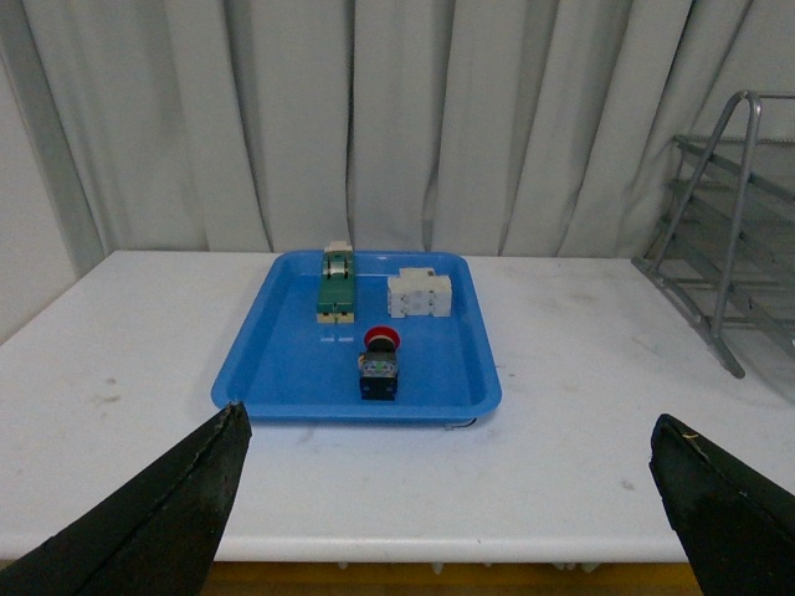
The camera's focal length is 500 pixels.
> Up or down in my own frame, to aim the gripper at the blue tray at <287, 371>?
Down.
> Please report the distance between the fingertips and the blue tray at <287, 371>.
0.442 meters.
